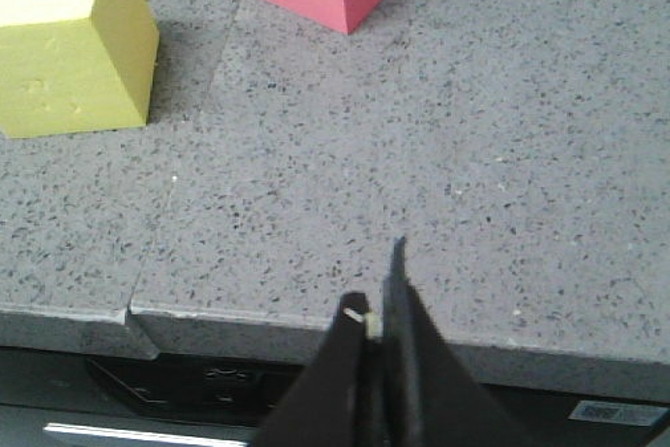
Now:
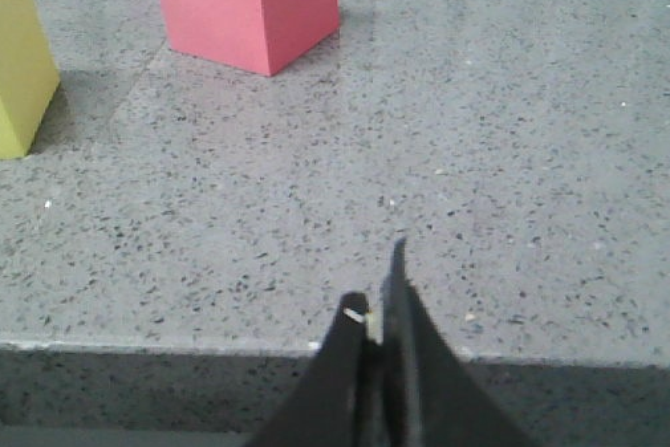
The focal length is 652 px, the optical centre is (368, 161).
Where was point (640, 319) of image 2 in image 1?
[654, 321]
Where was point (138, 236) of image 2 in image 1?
[251, 217]
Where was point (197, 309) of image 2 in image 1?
[303, 291]
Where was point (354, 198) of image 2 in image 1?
[425, 185]
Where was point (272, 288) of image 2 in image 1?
[360, 274]
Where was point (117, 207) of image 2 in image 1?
[230, 185]
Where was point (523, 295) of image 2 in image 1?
[561, 293]
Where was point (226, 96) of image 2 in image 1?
[308, 58]
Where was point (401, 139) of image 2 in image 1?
[467, 119]
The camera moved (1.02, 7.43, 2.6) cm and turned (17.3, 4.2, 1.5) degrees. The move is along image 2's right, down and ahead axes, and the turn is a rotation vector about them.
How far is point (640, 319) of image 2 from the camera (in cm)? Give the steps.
Same point in image 1: (654, 321)
Lens distortion: small
With the camera's turn undone = (654, 321) rotated by (-17.3, -4.2, -1.5) degrees = (638, 537)
Disparity in y = 537 - 319 = 218 px
Pixels from centre = 537 - 161 = 376 px
Depth = (focal length × move down - pixels from centre × move ahead) / disparity = (652 × 7.43 - 376 × 2.6) / 218 = (4844.36 - 977.6) / 218 = 3866.76 / 218 = 17.7 cm
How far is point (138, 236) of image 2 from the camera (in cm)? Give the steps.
Same point in image 1: (251, 217)
Lens distortion: small
With the camera's turn undone = (251, 217) rotated by (-17.3, -4.2, -1.5) degrees = (194, 434)
Disparity in y = 434 - 236 = 198 px
Pixels from centre = 434 - 161 = 273 px
Depth = (focal length × move down - pixels from centre × move ahead) / disparity = (652 × 7.43 - 273 × 2.6) / 198 = (4844.36 - 709.8) / 198 = 4134.56 / 198 = 20.9 cm
